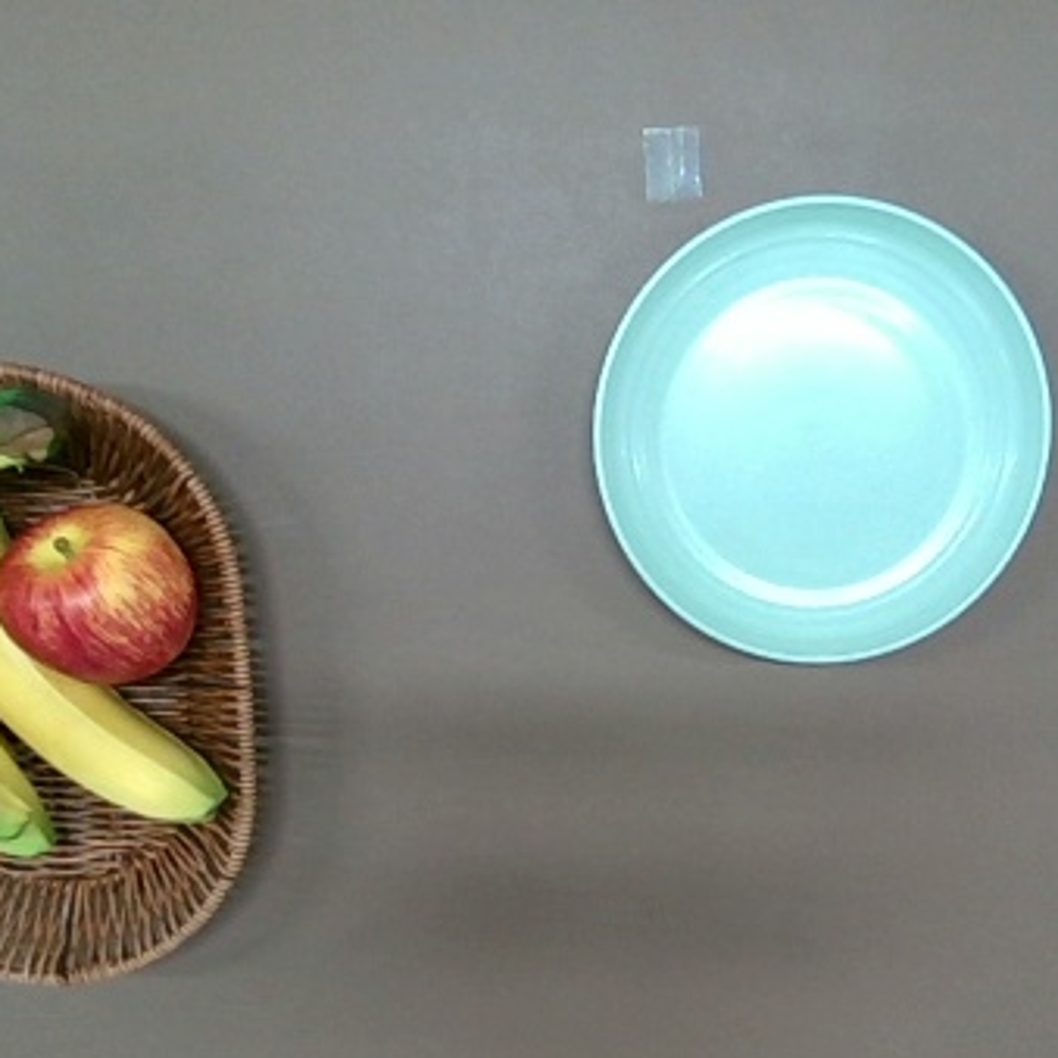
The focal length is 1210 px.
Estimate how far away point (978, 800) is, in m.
0.579
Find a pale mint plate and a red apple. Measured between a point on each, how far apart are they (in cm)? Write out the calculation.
Pale mint plate: at (819, 422), depth ≈ 53.8 cm
Red apple: at (98, 591), depth ≈ 48.7 cm
Offset in the image plane ≈ 30.8 cm
Depth offset = 53.8 - 48.7 = 5.1 cm
Straight-line distance = sqrt(offset in the image plane^2 + depth offset^2) = sqrt(30.8^2 + 5.1^2) = 31.2 cm
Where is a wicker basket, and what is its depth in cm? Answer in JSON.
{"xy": [110, 891], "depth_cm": 56.9}
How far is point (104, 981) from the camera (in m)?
0.592
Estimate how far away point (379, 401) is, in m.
0.539
